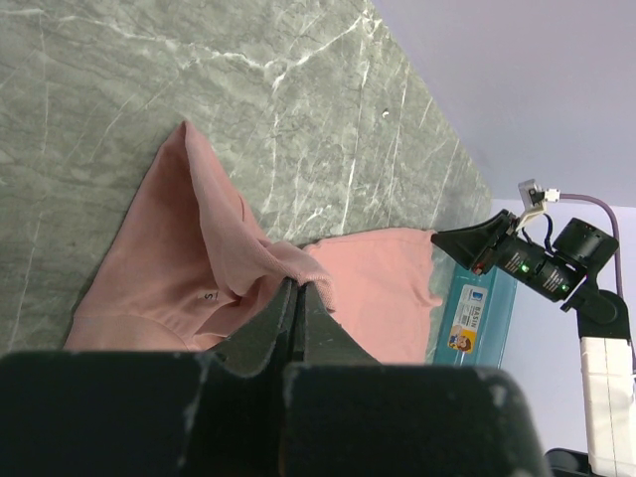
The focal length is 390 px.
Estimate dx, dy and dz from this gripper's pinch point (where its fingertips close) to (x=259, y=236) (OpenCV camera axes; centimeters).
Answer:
(-4.2, -2.2, 18.1)

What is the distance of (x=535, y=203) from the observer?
1.842 ft

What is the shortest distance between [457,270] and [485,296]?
7.7 cm

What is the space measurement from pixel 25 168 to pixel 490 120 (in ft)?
2.046

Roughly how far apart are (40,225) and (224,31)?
180 millimetres

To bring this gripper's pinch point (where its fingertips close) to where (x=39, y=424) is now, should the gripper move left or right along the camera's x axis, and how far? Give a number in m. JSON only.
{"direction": "left", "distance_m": 0.016}

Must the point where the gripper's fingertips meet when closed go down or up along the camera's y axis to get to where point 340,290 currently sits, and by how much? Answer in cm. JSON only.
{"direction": "down", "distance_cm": 4.0}

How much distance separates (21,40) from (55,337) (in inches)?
6.13

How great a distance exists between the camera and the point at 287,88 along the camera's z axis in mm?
338

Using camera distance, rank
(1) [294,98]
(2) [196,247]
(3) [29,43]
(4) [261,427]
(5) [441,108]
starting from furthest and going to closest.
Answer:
(5) [441,108]
(1) [294,98]
(2) [196,247]
(3) [29,43]
(4) [261,427]

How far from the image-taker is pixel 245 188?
0.316 m

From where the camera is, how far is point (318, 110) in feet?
1.233

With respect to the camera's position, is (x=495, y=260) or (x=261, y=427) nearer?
(x=261, y=427)

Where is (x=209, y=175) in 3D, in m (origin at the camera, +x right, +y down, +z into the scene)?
(-0.069, -0.042, 0.250)

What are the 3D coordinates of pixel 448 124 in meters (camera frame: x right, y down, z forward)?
(0.224, -0.197, 0.657)

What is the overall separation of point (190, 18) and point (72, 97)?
0.098 meters

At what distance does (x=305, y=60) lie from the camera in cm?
35.2

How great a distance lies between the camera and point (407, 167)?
552 mm

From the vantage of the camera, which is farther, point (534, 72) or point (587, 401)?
point (587, 401)

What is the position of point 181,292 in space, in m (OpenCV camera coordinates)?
(-0.093, 0.036, 0.267)

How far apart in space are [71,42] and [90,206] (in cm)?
8.8

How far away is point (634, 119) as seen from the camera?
0.529 meters

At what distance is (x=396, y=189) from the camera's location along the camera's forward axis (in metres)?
0.530

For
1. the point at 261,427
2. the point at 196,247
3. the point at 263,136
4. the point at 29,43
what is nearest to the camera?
the point at 261,427

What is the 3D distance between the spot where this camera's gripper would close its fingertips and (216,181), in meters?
0.128

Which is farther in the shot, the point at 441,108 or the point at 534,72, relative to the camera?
the point at 441,108

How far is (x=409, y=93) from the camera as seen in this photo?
52.6 centimetres
